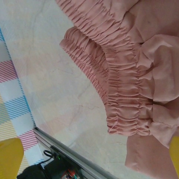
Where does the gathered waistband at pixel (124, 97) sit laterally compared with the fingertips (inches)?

right: 1.0

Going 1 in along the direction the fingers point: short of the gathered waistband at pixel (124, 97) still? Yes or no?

yes

